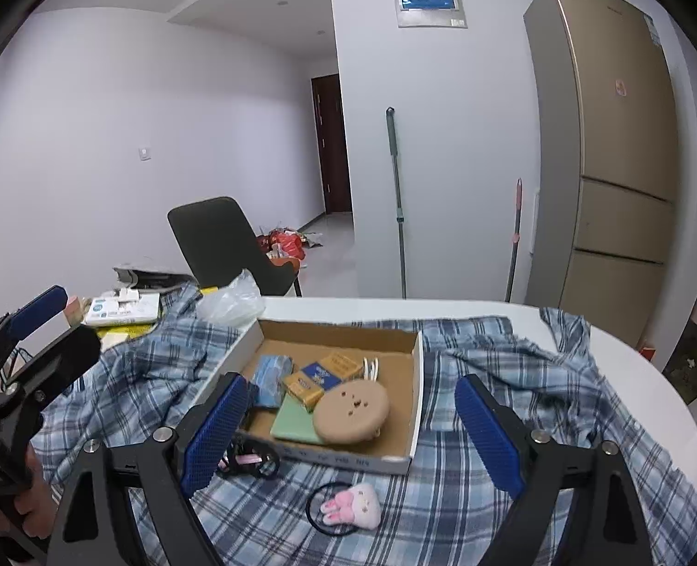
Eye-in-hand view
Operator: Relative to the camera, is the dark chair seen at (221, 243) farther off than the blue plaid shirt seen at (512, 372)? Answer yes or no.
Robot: yes
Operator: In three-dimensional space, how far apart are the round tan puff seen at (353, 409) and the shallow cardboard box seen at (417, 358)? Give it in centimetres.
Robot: 11.0 centimetres
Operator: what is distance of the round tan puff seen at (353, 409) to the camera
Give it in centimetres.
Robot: 25.2 centimetres
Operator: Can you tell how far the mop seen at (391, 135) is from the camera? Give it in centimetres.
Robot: 117.6 centimetres
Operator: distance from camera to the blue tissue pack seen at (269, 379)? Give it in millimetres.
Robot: 308 millimetres
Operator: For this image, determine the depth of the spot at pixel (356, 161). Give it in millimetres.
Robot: 1296 millimetres
